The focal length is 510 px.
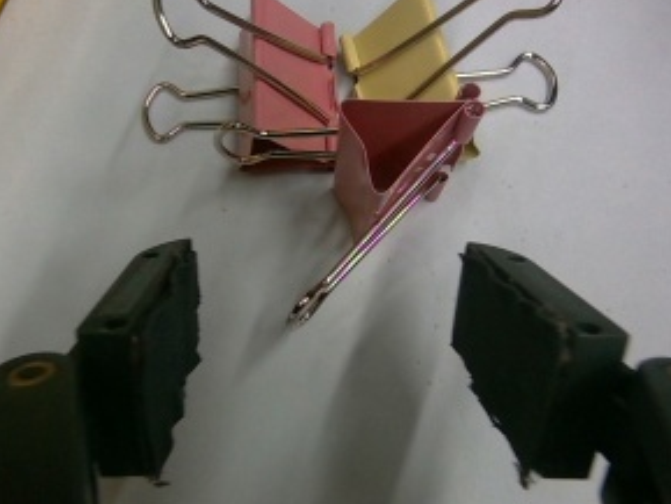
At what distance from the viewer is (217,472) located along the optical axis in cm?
11.6

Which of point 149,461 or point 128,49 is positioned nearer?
point 149,461

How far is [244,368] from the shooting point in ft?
0.401

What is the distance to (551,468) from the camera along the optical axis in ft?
0.249

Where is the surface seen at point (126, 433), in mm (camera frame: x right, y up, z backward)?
(-29, -25, -67)

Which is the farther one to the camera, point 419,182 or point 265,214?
point 265,214

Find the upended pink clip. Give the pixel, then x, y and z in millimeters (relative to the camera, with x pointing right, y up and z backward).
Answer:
(393, 159), at (11, 19, -105)

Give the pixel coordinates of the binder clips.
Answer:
[356,145]

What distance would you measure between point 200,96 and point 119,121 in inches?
0.95

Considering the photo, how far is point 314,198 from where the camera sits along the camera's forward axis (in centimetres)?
13.5

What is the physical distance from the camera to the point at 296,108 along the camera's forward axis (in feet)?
0.412

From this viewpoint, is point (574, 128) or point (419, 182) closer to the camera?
point (419, 182)

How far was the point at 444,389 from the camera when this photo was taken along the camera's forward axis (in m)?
0.124

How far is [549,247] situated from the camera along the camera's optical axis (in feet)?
0.442

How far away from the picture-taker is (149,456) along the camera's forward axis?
0.069m

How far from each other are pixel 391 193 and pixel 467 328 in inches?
1.15

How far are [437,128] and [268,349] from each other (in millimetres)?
65

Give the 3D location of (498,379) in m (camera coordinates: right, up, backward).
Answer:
(0.027, -0.021, -0.086)

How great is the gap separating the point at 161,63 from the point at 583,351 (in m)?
0.130
